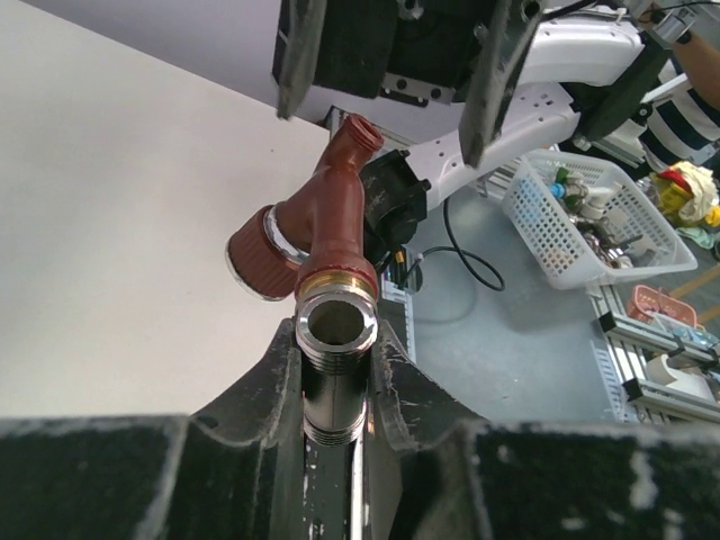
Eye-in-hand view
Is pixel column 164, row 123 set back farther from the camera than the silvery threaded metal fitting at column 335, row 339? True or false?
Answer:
True.
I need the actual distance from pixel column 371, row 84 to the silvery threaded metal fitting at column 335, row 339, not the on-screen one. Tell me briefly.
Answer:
About 0.180 meters, straight-line.
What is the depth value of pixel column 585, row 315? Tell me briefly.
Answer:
0.813 meters from the camera.
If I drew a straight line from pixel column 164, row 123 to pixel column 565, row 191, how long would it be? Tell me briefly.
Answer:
About 0.674 meters, straight-line.
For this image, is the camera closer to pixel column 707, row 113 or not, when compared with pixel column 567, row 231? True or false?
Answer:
False.
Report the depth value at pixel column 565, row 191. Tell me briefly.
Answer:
About 0.875 meters.
